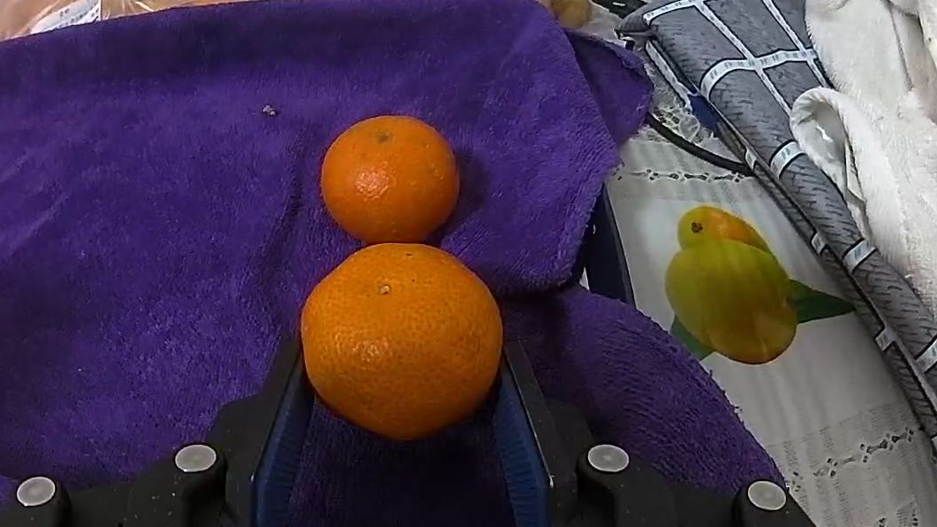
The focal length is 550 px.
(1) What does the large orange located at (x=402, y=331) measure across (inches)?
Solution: Around 1.5 in
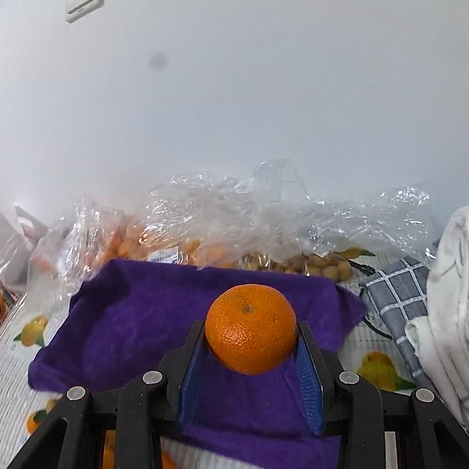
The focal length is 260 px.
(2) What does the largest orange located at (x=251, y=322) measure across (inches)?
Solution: Around 1.5 in
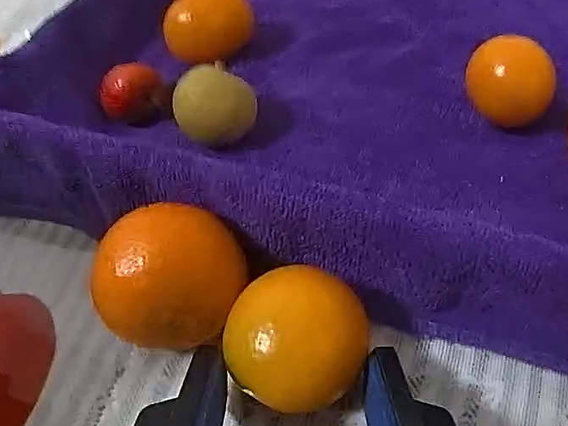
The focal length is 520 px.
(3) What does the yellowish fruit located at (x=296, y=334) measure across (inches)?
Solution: Around 1.2 in
